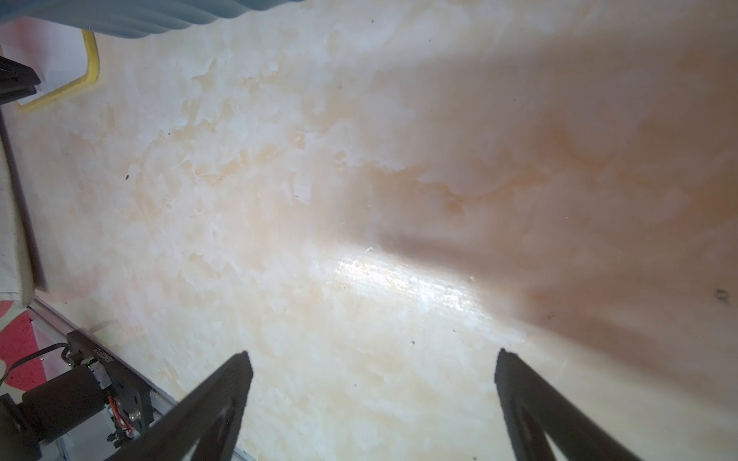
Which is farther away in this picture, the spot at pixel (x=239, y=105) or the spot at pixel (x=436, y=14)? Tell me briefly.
Looks like the spot at pixel (x=239, y=105).
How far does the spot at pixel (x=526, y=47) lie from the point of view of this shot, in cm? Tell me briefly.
Roughly 9.6 cm from the viewpoint.
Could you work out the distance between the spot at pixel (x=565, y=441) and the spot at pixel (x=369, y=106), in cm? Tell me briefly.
~12.9 cm
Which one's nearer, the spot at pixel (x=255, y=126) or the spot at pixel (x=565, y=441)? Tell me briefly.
The spot at pixel (x=565, y=441) is the nearer one.
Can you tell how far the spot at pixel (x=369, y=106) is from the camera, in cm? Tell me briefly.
The camera is 12.6 cm from the spot at pixel (x=369, y=106).
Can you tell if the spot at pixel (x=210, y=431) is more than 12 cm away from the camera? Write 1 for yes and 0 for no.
0
